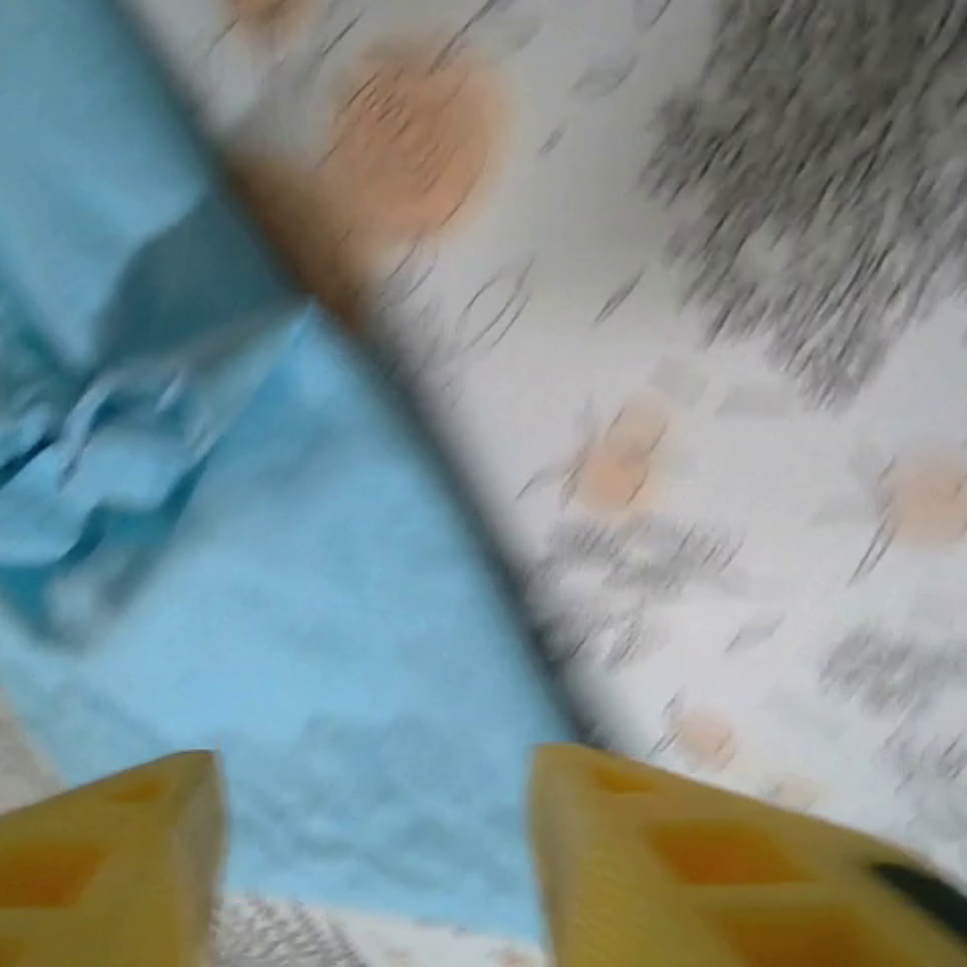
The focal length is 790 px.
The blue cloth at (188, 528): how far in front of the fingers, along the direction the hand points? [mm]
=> Approx. 102 millimeters
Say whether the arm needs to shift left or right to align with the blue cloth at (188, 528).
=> Left
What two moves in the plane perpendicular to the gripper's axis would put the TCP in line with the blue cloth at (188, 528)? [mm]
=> Left 44 millimeters; down 21 millimeters
